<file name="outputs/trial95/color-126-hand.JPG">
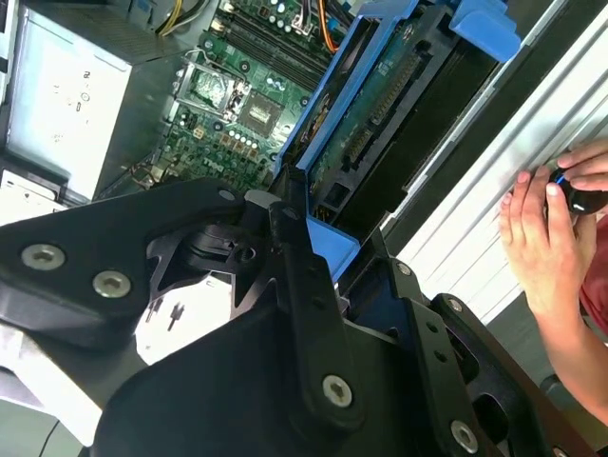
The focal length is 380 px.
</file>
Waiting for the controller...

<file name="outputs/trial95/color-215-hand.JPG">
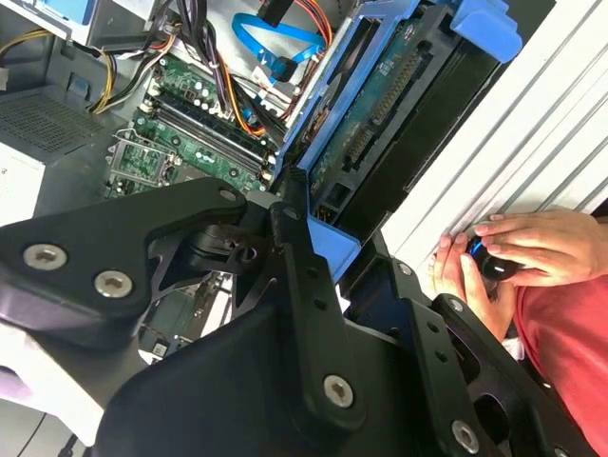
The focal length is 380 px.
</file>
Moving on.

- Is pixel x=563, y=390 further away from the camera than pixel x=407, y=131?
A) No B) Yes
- B) Yes
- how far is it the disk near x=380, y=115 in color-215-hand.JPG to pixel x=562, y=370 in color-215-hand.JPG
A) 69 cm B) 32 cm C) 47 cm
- A) 69 cm
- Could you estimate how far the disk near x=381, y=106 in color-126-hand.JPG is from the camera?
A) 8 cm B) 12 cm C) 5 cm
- B) 12 cm
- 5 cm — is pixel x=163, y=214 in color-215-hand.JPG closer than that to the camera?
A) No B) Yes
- A) No
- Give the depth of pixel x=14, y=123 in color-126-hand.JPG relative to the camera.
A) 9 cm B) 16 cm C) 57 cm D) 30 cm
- D) 30 cm
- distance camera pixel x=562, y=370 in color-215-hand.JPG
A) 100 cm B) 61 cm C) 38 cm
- B) 61 cm
